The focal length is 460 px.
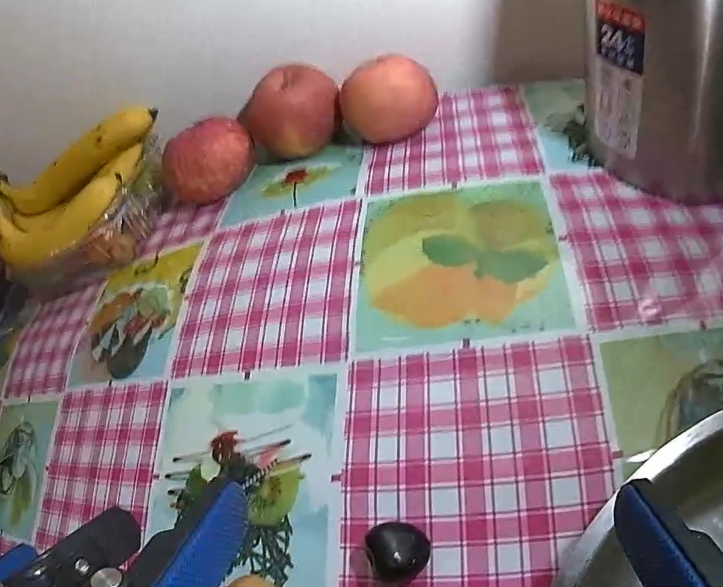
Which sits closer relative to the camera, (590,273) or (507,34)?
(590,273)

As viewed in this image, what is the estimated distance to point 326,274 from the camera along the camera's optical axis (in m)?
0.278

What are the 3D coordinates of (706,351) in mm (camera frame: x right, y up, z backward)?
(165, -23, -176)

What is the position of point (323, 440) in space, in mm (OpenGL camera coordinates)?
(-20, -71, -217)

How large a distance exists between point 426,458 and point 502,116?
0.866 ft

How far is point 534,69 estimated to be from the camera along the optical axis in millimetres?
345

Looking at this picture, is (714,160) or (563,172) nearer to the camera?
(714,160)

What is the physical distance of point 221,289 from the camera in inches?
11.97

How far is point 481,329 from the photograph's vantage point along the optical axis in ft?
0.736

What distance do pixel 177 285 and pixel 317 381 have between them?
6.03 inches

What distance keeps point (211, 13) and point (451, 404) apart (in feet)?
1.187

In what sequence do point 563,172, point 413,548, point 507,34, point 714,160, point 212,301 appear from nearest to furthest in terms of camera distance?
point 413,548 < point 714,160 < point 563,172 < point 212,301 < point 507,34

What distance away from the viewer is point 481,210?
0.271m

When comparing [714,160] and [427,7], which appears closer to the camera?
[714,160]

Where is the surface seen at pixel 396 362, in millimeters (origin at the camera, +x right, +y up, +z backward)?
(18, -35, -230)

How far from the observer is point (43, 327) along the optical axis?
37.6 centimetres

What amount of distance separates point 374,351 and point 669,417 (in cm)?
15.0

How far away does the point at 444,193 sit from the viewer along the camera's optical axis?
0.957ft

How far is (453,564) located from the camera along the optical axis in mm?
164

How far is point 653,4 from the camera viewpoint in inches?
6.36

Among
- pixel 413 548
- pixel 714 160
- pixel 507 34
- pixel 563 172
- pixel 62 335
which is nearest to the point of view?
pixel 413 548

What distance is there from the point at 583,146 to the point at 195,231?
1.002 ft

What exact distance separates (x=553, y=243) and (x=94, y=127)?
384 mm
